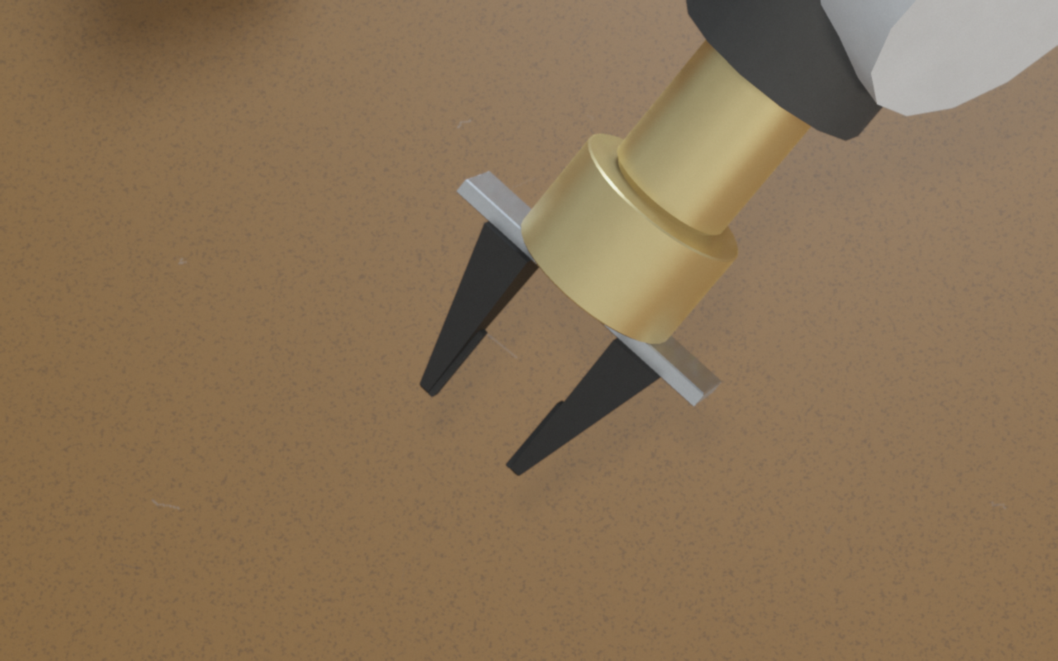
Is the surface at <702, 207> more than 80 in from where the picture was taken? (Y/N)

N.

Would you say the surface at <457, 339> is behind the surface at <730, 576>, depth-wise, from the camera's view? (Y/N)

N.

Which of the surface at <273, 547> and the surface at <844, 45> is at the greater distance from the camera?

The surface at <273, 547>.

The surface at <244, 84> is how far from the camera?

48.6 in.

What's the distance from my viewpoint to the surface at <836, 114>?

34.8 in.

